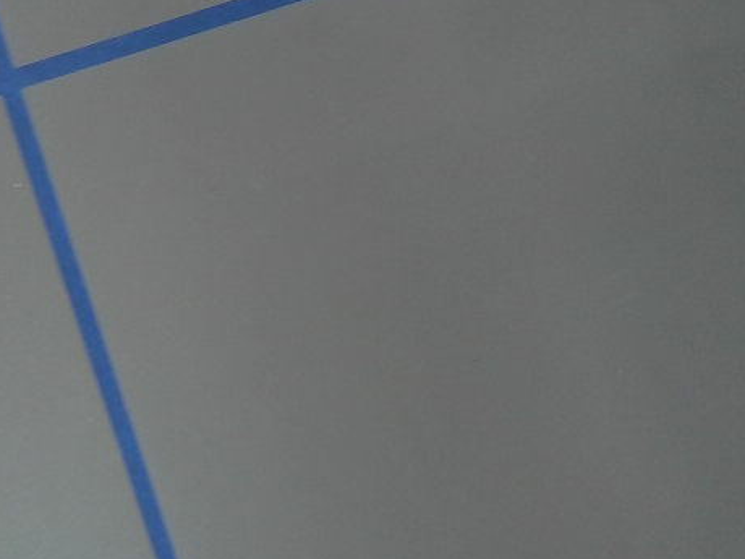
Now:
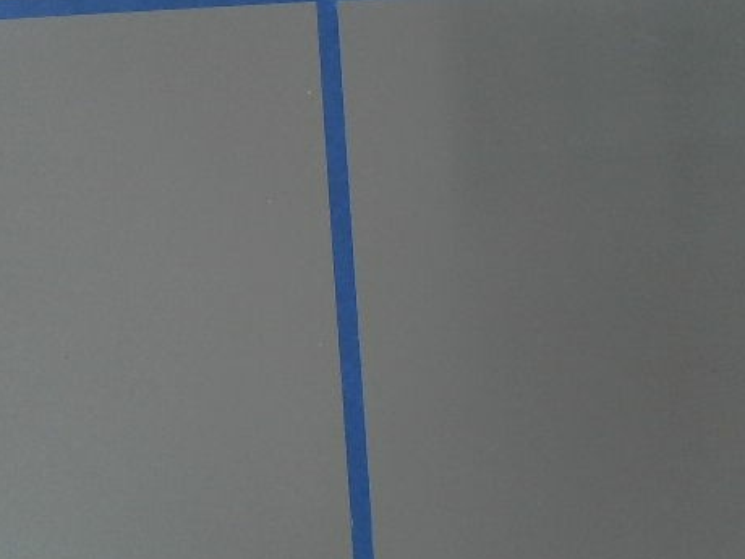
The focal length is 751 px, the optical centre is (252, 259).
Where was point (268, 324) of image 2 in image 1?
[34, 410]
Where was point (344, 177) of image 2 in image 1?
[70, 256]
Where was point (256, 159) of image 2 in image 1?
out of view
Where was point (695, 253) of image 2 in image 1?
[426, 249]
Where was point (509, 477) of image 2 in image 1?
[294, 499]
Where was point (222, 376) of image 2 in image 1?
[4, 466]
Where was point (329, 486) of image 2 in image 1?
[128, 544]
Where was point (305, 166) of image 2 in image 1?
[30, 254]
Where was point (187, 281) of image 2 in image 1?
out of view
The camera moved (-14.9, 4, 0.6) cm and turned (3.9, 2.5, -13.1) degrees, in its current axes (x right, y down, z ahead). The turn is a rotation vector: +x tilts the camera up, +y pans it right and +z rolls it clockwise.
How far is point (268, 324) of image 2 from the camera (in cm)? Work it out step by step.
Match in image 1: (34, 410)
Lens distortion: small
Without the rotation = (34, 410) rotated by (-3.9, -2.5, 13.1) degrees = (-41, 407)
Disparity in x = -41 - 268 = -309 px
Pixels from centre = -41 - 252 = -293 px
Depth = (focal length * move right - pixels from centre * move ahead) / disparity = (751 * (-14.9) - (-293) * 0.6) / (-309) = (-11189.9 - (-175.8)) / (-309) = -11014.1 / (-309) = 35.6 cm
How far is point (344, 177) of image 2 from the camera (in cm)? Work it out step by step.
Match in image 1: (70, 256)
Lens distortion: small
Without the rotation = (70, 256) rotated by (-3.9, -2.5, 13.1) degrees = (35, 262)
Disparity in x = 35 - 344 = -309 px
Pixels from centre = 35 - 252 = -217 px
Depth = (focal length * move right - pixels from centre * move ahead) / disparity = (751 * (-14.9) - (-217) * 0.6) / (-309) = (-11189.9 - (-130.2)) / (-309) = -11059.7 / (-309) = 35.8 cm
